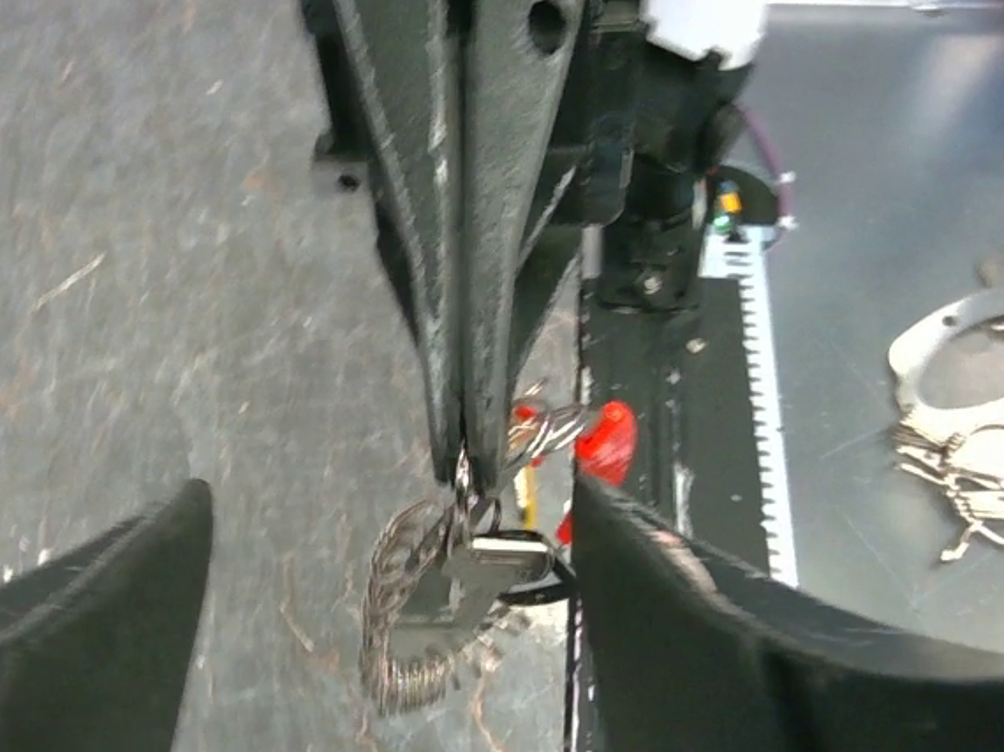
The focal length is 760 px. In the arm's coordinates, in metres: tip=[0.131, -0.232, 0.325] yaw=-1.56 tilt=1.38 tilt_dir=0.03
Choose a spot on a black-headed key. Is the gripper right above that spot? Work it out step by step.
Black-headed key: at (492, 567)
Spot straight below the gripper: (447, 699)
Gap right in the image ≈ 0.020 m
Gap up in the image ≈ -0.011 m (measured in the arm's xy plane; from this camera angle, the point appears above the landing spot)
Image right, in the arm's axes = (cos(yaw), sin(yaw)) = (cos(-1.56), sin(-1.56)) = (0.011, -1.000)
Image up, in the arm's axes = (-sin(yaw), cos(yaw)) = (1.000, 0.011)
Move = gap right × image right + gap up × image up = 0.020 × (0.011, -1.000) + (-0.011) × (1.000, 0.011) = (-0.011, -0.020) m
Target = tip + move = (0.131, -0.232) + (-0.011, -0.020) = (0.120, -0.252) m
Distance to move = √((-0.011)² + (-0.020)²) = 0.023 m
Lined up (within 0.02 m)? 0.023 ≥ 0.02, so no
